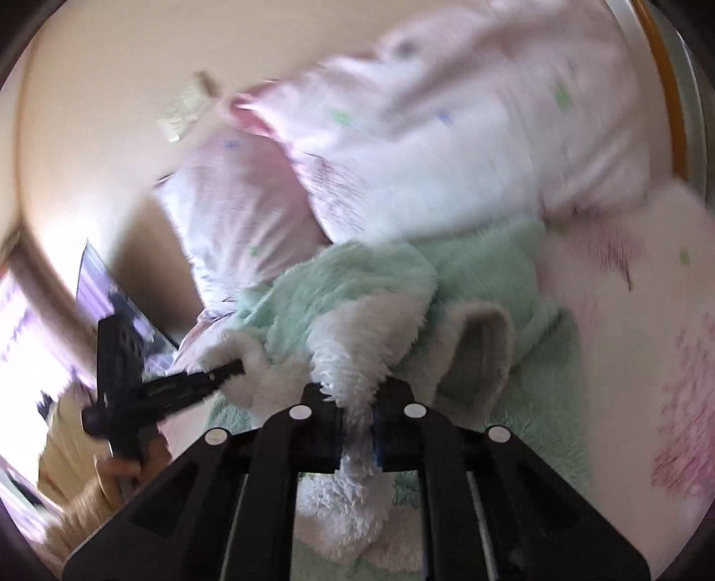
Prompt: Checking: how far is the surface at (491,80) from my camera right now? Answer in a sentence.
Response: From where the picture was taken, the surface at (491,80) is about 18 cm away.

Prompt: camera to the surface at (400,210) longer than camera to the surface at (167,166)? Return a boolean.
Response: false

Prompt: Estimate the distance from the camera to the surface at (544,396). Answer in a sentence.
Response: In camera coordinates, the surface at (544,396) has a depth of 16 cm.

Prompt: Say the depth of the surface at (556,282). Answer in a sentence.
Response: Measured from the camera, the surface at (556,282) is 24 cm away.

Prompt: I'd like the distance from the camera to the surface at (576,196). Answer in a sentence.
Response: From the viewpoint of this photo, the surface at (576,196) is 23 cm away.

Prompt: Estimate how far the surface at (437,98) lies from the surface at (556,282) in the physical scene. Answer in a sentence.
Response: The segment joining the surface at (556,282) and the surface at (437,98) has a length of 23 cm.

